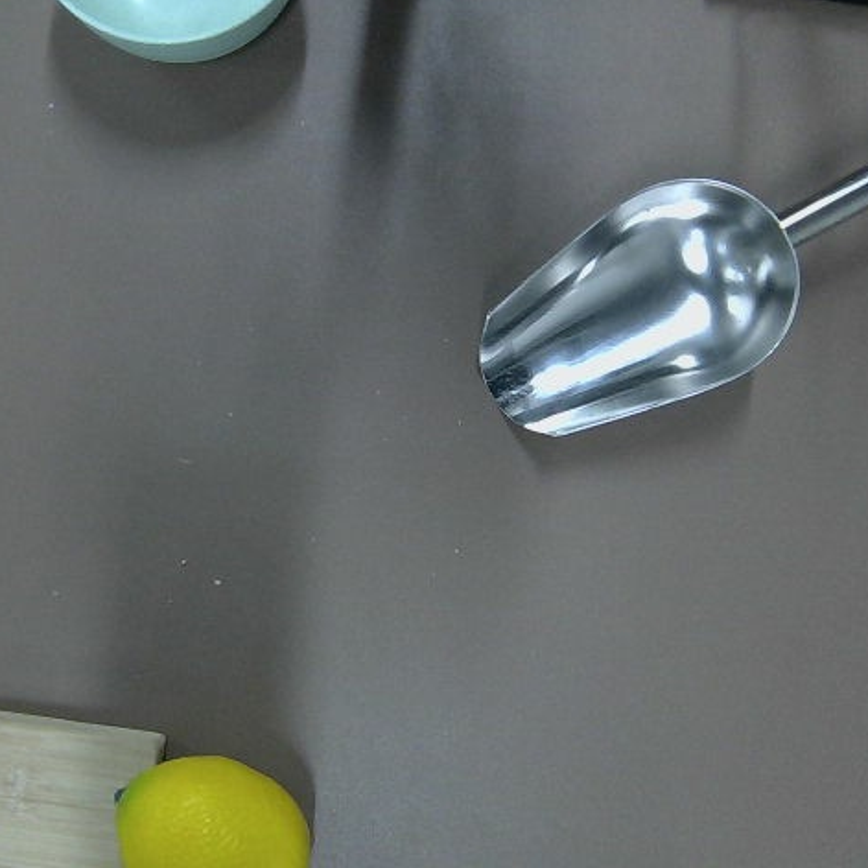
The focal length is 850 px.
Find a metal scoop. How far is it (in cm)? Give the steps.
Pixel: (669, 297)
Edge pixels: (693, 179), (759, 363)
Apparent size = sqrt((759 - 693)^2 + (363 - 179)^2) = 195 px
Actual size: about 9.1 cm
Distance = focal length * actual size / apparent size = 850 * 9.1 / 195 = 39.7 cm
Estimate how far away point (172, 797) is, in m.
0.357
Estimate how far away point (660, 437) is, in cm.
42.2
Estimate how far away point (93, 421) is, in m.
0.425
